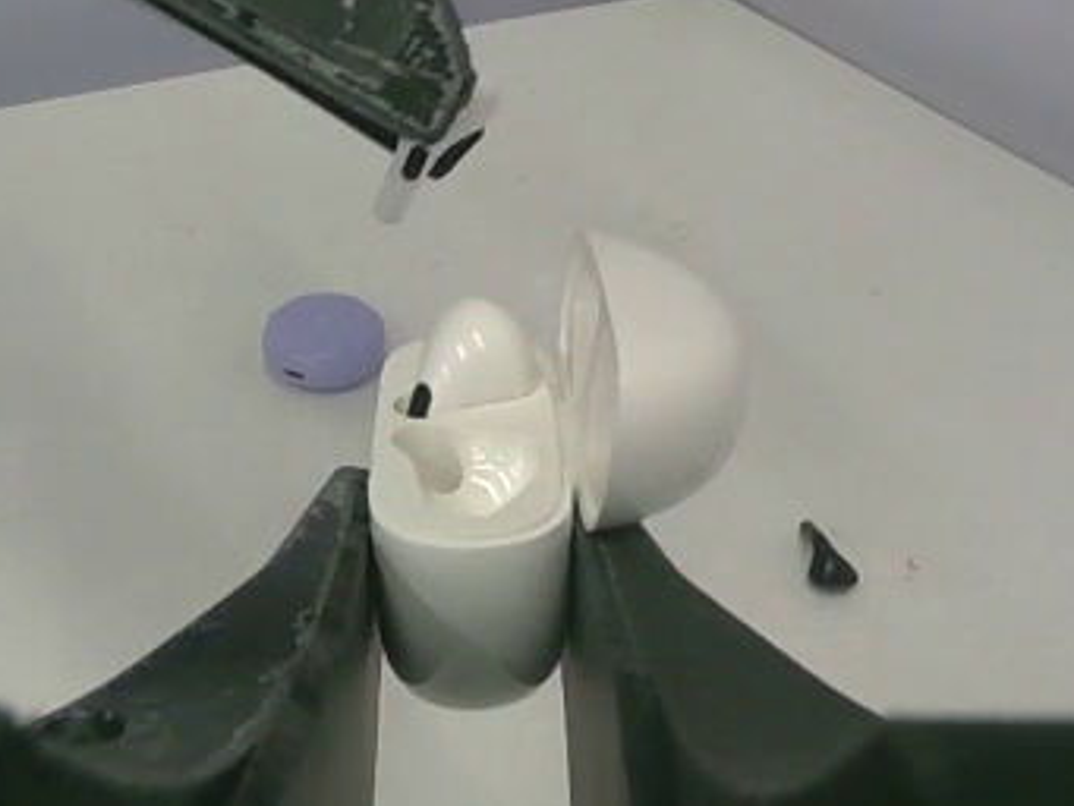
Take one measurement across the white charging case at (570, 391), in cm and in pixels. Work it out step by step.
Real size ≈ 4.7 cm
Edges: (382, 619), (676, 265)
Size in the image = √((676 - 382)² + (619 - 265)²) = 460 px
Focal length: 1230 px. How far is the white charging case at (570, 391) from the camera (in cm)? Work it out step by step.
Depth = focal length · real size / size in the image = 1230 · 4.7 / 460 = 12.6 cm
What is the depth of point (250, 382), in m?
0.488
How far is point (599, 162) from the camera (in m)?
0.653
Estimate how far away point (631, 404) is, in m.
0.115
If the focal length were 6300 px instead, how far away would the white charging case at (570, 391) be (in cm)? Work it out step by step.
Depth = focal length · real size / size in the image = 6300 · 4.7 / 460 = 64.4 cm
